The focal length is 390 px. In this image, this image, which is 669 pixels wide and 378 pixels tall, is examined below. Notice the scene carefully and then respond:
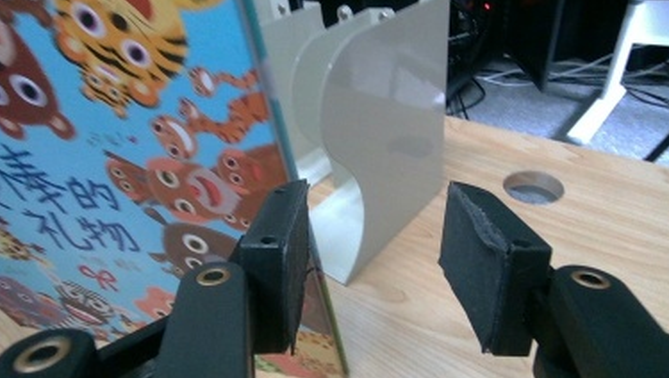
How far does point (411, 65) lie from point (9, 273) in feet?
0.924

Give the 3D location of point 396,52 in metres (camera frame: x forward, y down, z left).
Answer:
(0.234, -0.082, -0.038)

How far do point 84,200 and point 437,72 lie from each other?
0.231m

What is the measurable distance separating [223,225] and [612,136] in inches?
64.18

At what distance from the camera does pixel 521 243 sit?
0.233ft

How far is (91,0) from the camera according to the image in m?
0.116

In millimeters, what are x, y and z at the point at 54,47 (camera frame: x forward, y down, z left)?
(129, -47, 92)

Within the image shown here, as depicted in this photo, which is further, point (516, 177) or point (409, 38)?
point (516, 177)

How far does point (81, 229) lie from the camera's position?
18.9 cm

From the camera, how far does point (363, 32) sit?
0.206 meters

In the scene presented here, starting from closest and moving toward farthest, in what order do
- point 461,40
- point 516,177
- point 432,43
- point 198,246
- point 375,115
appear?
point 198,246 → point 375,115 → point 432,43 → point 516,177 → point 461,40

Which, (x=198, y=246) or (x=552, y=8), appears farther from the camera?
(x=552, y=8)

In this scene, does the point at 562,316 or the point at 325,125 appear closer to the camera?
the point at 562,316

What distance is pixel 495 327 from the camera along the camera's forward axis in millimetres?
75

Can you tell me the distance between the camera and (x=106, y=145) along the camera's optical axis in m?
0.151

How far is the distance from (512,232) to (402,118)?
19.8cm

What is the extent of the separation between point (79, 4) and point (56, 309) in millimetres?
221

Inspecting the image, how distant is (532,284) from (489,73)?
2108mm

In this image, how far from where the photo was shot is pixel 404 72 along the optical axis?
0.246 meters

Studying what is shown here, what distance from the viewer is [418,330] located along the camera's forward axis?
0.248 m

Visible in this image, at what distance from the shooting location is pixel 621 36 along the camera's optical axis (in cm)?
142.5

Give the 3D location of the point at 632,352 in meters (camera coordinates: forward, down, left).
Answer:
(0.050, 0.022, -0.040)

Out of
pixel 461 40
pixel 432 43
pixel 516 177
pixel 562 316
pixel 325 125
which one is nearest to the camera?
pixel 562 316
